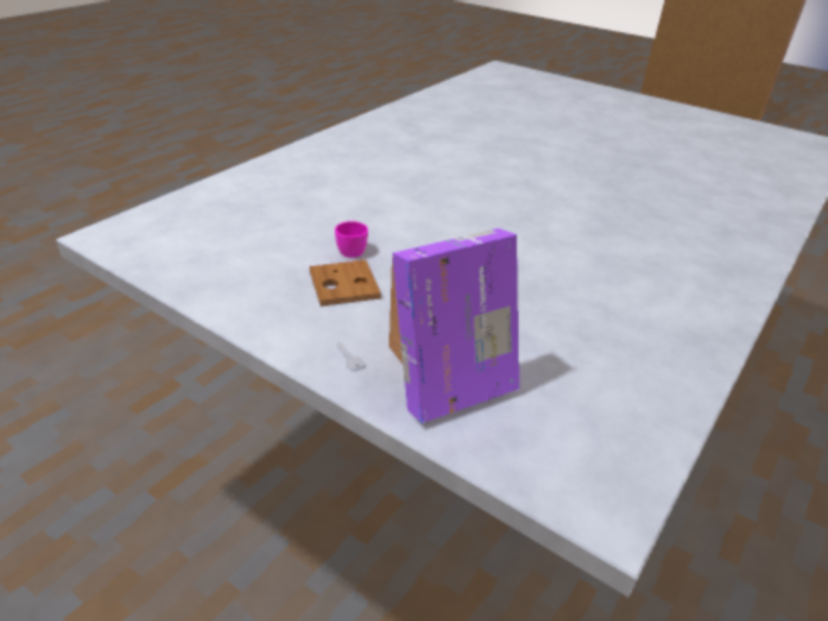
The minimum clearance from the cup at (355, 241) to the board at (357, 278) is 1.9 centimetres.
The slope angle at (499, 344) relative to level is 74°.
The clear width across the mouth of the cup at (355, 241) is 4.2 centimetres.
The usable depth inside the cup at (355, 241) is 2.8 centimetres.
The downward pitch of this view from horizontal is 36°.
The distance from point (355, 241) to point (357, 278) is 6.3 centimetres.
